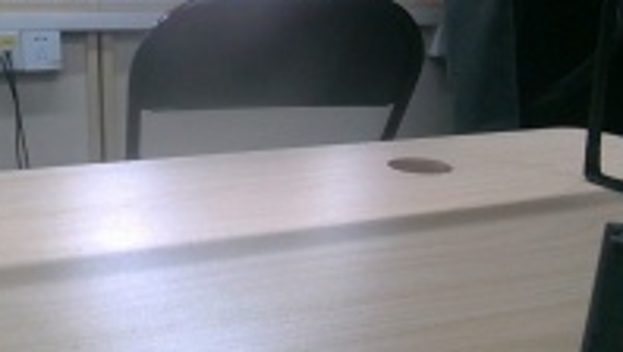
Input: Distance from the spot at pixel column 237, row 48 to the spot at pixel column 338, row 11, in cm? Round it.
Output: 15cm
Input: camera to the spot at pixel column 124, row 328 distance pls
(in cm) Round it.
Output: 27cm
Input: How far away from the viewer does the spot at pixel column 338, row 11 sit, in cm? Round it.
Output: 97cm
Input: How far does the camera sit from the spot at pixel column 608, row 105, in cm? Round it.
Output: 158cm
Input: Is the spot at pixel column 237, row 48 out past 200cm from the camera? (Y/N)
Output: N
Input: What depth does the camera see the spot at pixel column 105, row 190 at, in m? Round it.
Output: 0.45m
